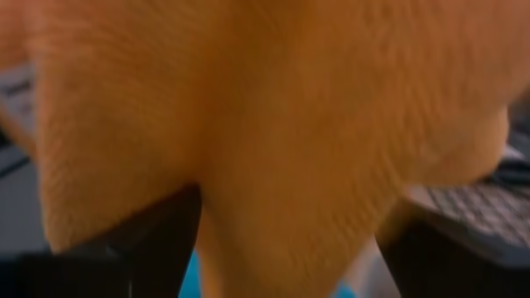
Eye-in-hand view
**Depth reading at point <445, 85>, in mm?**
Approx. 69 millimetres.

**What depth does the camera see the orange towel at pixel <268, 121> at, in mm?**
Approx. 84 millimetres.

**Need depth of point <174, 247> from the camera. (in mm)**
Approx. 79 millimetres.

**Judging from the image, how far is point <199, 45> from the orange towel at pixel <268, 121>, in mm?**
Approx. 29 millimetres.

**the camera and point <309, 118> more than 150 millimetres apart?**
No.

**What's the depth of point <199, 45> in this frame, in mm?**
Approx. 80 millimetres.

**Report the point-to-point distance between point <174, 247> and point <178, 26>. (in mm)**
Approx. 61 millimetres.

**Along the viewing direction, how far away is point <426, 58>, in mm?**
Approx. 68 millimetres.

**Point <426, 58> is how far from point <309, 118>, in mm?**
Approx. 32 millimetres.

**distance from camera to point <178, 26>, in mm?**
Approx. 76 millimetres.

